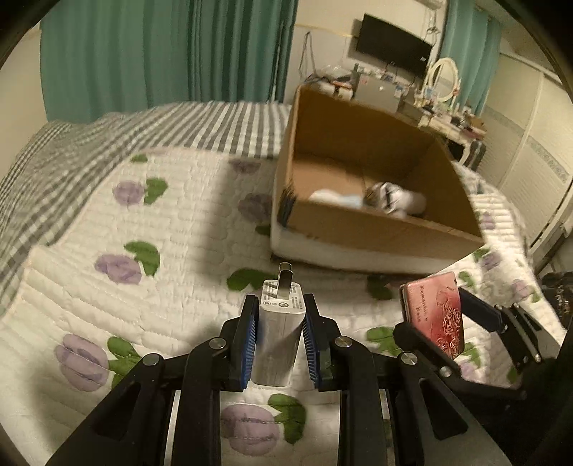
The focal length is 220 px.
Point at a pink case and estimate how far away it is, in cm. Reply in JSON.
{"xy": [439, 315], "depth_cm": 11.6}
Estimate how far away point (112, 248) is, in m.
0.176
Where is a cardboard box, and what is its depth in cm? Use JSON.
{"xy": [358, 229], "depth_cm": 15.2}
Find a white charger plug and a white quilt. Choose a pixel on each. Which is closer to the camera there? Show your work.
White charger plug: at (279, 333), depth ~ 10.1 cm
White quilt: at (179, 222), depth ~ 21.9 cm
Comparison: 10.1 < 21.9
Closer to the camera: white charger plug
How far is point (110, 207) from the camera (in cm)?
19.9
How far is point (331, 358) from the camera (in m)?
0.078
